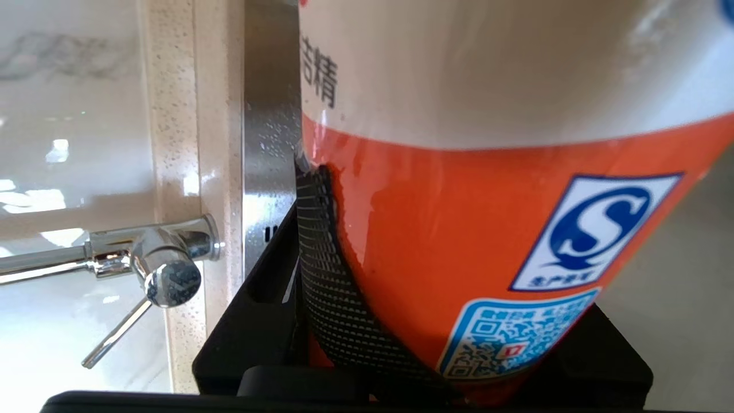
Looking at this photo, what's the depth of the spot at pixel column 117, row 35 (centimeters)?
33.8

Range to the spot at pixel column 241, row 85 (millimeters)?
325

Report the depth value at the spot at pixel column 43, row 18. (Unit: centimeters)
30.7

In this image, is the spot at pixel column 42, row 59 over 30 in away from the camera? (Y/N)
N

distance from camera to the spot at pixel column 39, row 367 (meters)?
0.391

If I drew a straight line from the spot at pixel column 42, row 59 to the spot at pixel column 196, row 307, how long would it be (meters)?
0.306

